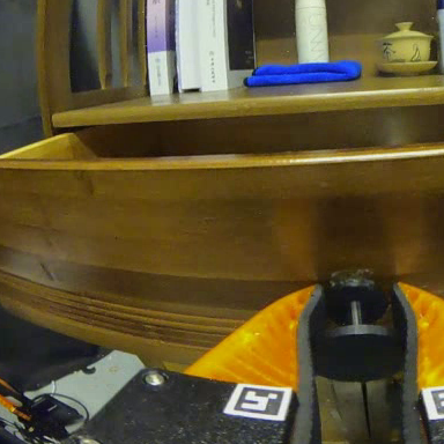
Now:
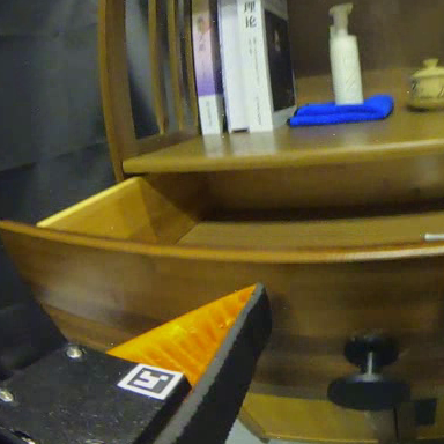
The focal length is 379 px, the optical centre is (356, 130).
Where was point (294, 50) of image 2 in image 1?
[256, 10]
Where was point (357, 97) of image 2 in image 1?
[323, 58]
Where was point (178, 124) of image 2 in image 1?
[123, 80]
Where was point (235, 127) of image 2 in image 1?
[186, 86]
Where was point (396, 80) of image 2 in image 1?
[365, 45]
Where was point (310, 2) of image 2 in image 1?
out of view
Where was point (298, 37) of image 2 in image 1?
out of view
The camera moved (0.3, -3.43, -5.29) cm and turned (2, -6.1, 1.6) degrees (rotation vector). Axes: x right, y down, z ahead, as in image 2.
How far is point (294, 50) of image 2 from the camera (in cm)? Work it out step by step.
Match in image 1: (256, 10)
Lens distortion: too large to triangulate
Depth by eye ~ 66.0 cm
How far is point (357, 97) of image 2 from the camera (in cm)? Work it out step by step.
Match in image 1: (323, 58)
Lens distortion: too large to triangulate
Depth by eye ~ 57.0 cm
